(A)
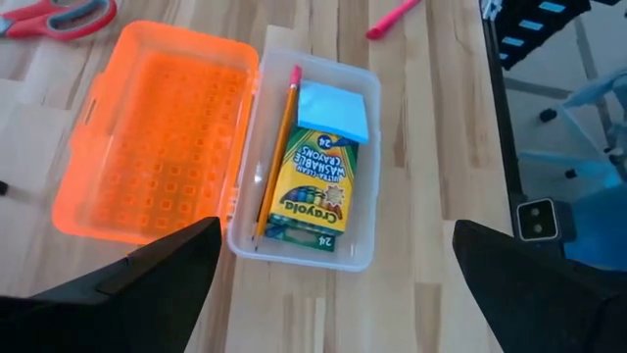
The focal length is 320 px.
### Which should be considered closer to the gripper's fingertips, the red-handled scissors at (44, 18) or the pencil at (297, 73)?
pencil

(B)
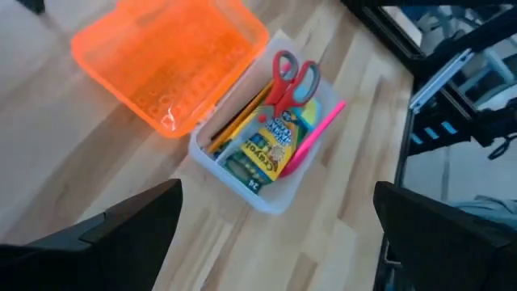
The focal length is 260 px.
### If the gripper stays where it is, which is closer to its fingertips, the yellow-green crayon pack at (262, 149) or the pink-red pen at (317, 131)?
yellow-green crayon pack

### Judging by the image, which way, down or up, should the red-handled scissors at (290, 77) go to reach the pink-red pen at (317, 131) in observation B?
down

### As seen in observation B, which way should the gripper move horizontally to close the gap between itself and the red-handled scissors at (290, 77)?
right

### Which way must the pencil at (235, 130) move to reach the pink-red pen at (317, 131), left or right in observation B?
right

